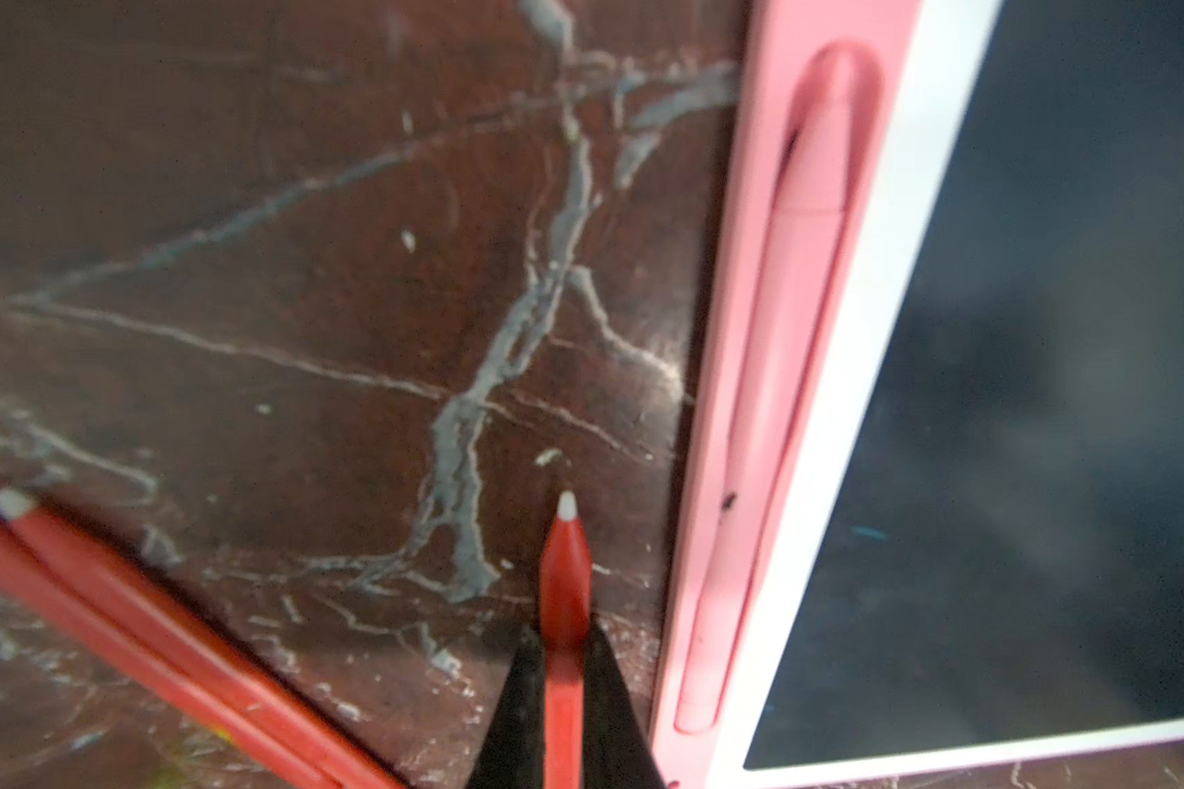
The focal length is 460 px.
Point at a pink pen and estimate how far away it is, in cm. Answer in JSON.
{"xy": [807, 217], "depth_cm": 5.5}
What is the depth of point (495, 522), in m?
0.08
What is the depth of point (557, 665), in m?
0.09
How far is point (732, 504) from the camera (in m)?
0.07
